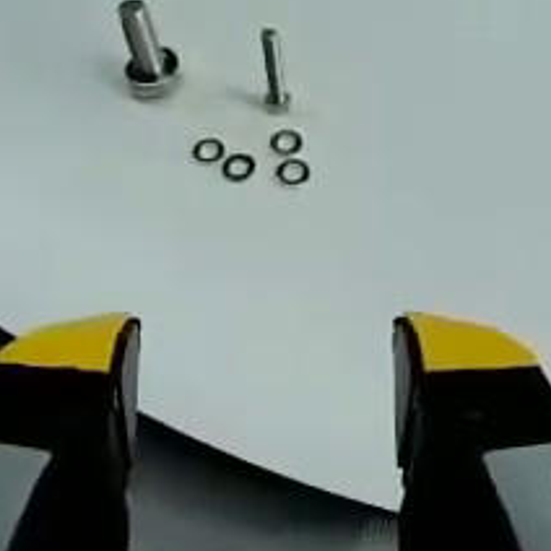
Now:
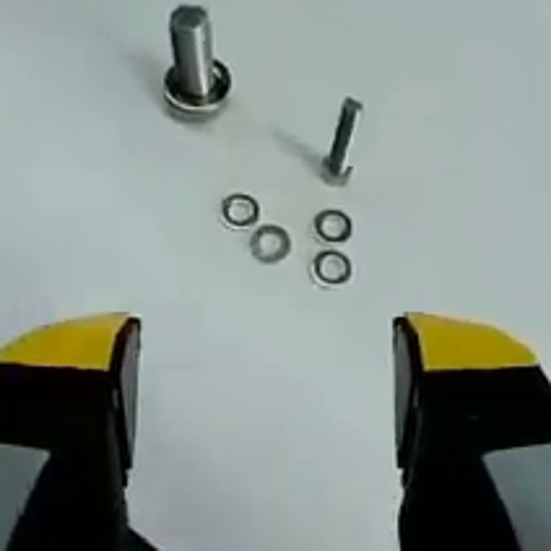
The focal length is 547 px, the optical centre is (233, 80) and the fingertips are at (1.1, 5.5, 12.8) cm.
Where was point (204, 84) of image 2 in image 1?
[155, 63]
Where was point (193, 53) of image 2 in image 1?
[141, 34]
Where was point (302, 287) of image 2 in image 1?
[271, 193]
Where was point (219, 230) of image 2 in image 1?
[193, 168]
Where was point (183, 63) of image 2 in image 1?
[136, 48]
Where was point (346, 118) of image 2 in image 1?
[267, 44]
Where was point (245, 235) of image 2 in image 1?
[216, 166]
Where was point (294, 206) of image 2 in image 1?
[252, 136]
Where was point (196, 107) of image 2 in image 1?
[153, 83]
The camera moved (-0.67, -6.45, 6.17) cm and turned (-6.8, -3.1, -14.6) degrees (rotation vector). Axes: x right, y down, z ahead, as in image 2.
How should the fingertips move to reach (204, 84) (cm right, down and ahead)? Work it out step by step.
Same point in image 1: (155, 63)
Lens distortion: small
Corrected for the turn = (155, 63) rotated by (6.8, 3.1, 14.6) degrees = (199, -17)
Parallax in y = -17 - 84 = -101 px
Pixels from centre = -17 - 80 = -97 px
Depth = (focal length * move down - pixels from centre * move ahead) / parallax = (547 * (-6.45) - (-97) * 6.17) / (-101) = (-3528.15 - (-598.49)) / (-101) = -2929.66 / (-101) = 29.0 cm
Right of the camera = (x - centre x) * depth / focal length = (204 - 233) * 29.0 / 547 = -1.5 cm
Down from the camera = (y - centre y) * depth / focal length = (84 - 80) * 29.0 / 547 = 0.2 cm
Offset = (right, down, depth) - fingertips = (-1.5, 0.2, 29.0) - (1.1, 5.5, 12.8) = (-2.6, -5.3, 16.2) cm
Would closing now pinch that exact spot? no
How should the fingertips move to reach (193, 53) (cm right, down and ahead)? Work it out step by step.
Same point in image 1: (141, 34)
Lens distortion: small
Corrected for the turn = (141, 34) rotated by (6.8, 3.1, 14.6) degrees = (192, -50)
Parallax in y = -50 - 53 = -103 px
Pixels from centre = -50 - 80 = -130 px
Depth = (focal length * move down - pixels from centre * move ahead) / parallax = (547 * (-6.45) - (-130) * 6.17) / (-103) = (-3528.15 - (-802.1)) / (-103) = -2726.05 / (-103) = 26.5 cm
Right of the camera = (x - centre x) * depth / focal length = (193 - 233) * 26.5 / 547 = -1.9 cm
Down from the camera = (y - centre y) * depth / focal length = (53 - 80) * 26.5 / 547 = -1.3 cm
Offset = (right, down, depth) - fingertips = (-1.9, -1.3, 26.5) - (1.1, 5.5, 12.8) = (-3.0, -6.8, 13.7) cm
Would closing now pinch that exact spot? no
